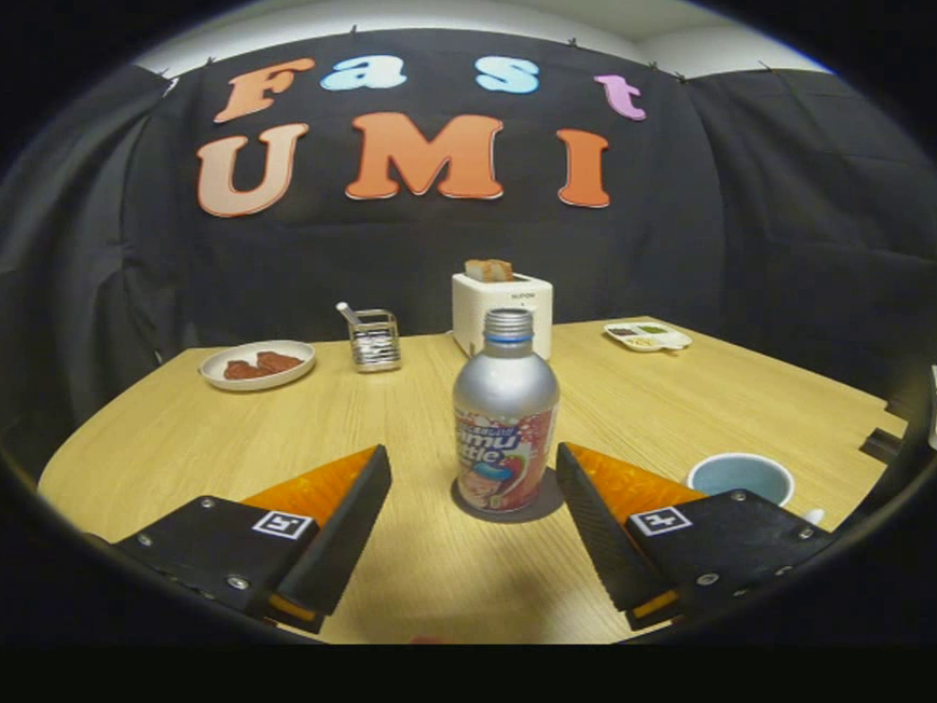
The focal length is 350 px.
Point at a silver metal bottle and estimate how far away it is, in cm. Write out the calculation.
Location: (505, 417)
Endpoints: (455, 410), (557, 410)
Apparent size = 557 - 455 = 102 px
True size ≈ 6.0 cm
Depth = focal length · true size / apparent size = 350 · 6.0 / 102 = 20.6 cm
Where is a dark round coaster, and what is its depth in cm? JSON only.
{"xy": [509, 511], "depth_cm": 22.3}
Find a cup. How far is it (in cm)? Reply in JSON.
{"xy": [742, 476], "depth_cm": 14.1}
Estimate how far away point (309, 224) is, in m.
0.684
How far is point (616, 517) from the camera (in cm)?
8.3
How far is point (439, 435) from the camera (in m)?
0.336
